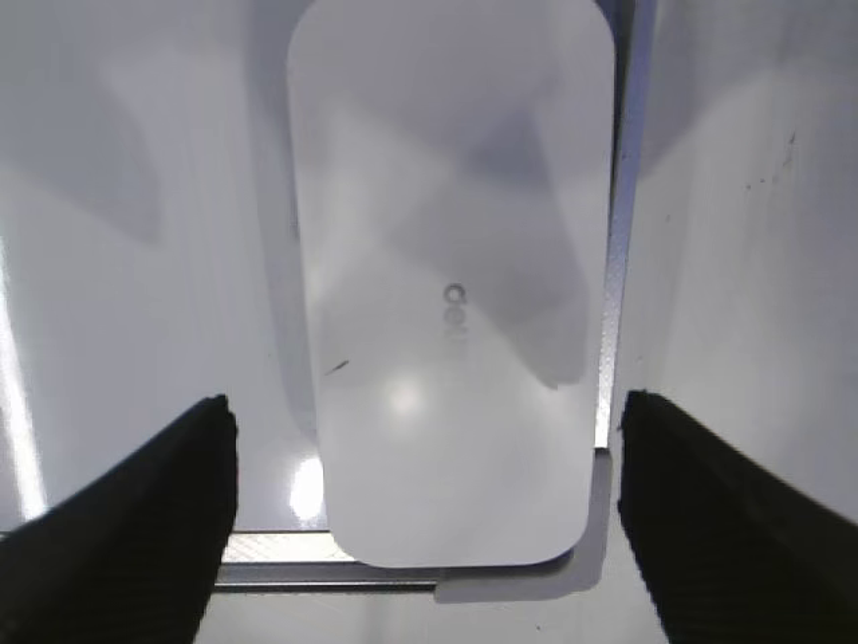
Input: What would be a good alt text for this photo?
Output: A pale rounded block marked "deli" on a shiny surface, with two dark gripper fingers on either side.
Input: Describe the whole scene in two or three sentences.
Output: A long, pale object with rounded corners and a faint "deli" logo lies on a smooth, glossy light-coloured surface with metallic edging. Two dark, blurry gripper fingers reach in from the lower left and lower right. Shadows and bright reflections fall across the scene, and there are a few small dark marks.
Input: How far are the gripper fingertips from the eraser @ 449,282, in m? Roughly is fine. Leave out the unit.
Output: 0.03
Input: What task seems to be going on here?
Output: The gripper seems to be positioned to grasp or release the pale, rounded object between its fingers.
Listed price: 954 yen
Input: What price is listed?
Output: 954 yen
